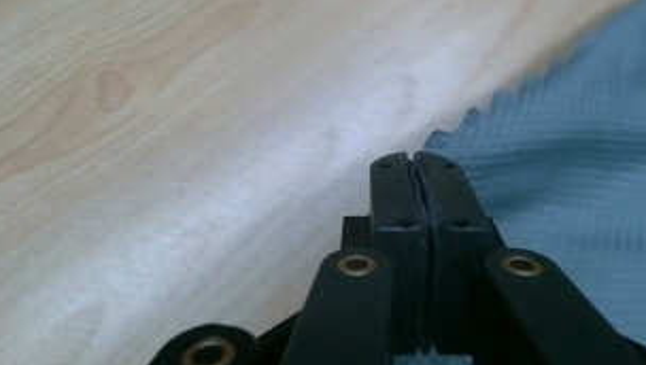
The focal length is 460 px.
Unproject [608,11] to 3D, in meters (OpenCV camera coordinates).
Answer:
(0.108, -0.064, 0.161)

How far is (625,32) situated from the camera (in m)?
0.152

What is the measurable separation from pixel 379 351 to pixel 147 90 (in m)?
0.130

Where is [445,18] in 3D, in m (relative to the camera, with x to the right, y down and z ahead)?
(0.045, -0.060, 0.162)

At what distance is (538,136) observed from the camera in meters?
0.134

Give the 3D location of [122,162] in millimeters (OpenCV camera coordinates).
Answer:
(-62, -6, 149)

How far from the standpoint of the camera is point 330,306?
65mm

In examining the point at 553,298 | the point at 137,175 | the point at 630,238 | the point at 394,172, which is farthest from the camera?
the point at 137,175

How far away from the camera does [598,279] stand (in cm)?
12.0

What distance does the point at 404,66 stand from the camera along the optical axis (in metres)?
0.157

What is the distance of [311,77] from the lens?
0.156 meters

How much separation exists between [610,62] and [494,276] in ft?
0.403

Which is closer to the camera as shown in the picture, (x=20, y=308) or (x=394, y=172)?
(x=394, y=172)

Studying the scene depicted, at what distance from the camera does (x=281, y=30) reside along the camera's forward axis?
163 mm

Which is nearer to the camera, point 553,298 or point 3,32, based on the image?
point 553,298

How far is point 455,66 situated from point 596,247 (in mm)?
74

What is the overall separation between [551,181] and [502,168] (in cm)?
1.6

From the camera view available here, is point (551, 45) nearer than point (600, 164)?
No

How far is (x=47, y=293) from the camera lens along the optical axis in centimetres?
13.8

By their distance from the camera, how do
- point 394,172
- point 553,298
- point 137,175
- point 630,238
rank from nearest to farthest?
point 553,298
point 394,172
point 630,238
point 137,175

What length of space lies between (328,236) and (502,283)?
0.077 metres

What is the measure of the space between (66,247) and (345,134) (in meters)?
0.089

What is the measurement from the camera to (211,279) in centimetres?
13.7
